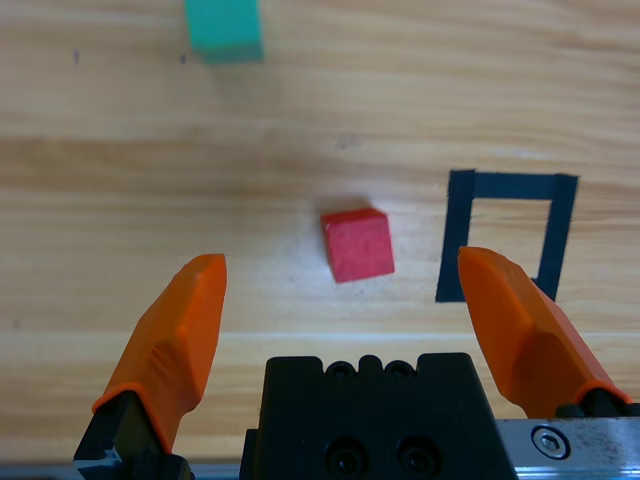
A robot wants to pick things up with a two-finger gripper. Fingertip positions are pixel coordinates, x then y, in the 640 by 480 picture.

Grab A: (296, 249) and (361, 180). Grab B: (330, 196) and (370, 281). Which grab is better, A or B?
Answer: B

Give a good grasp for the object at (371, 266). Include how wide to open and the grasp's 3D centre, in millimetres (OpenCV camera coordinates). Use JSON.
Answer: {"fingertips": [[310, 248], [396, 232]], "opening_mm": 63, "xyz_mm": [25, -2, 283]}

